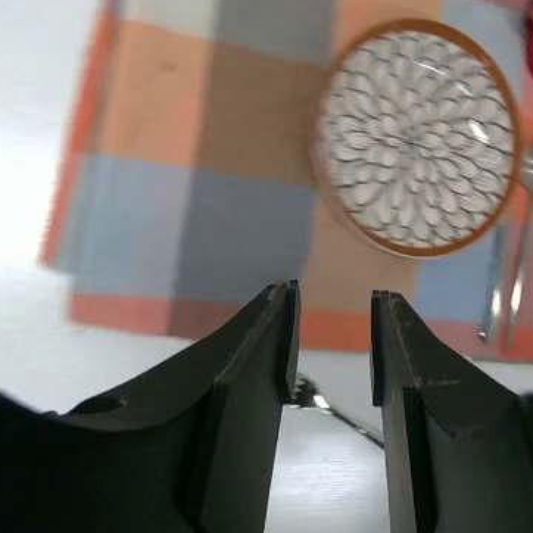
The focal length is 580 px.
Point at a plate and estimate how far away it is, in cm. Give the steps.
Position in the image: (415, 131)
Opposite edges: (376, 244), (461, 32)
Size in pixels = √((461 - 376)² + (244 - 32)²) = 228 px
Real size ≈ 20.3 cm
Depth = focal length · real size / size in pixels = 580 · 20.3 / 228 = 51.6 cm
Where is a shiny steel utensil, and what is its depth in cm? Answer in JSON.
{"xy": [306, 396], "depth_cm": 49.3}
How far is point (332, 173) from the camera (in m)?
0.483
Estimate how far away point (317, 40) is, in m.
0.487
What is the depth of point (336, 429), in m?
0.506
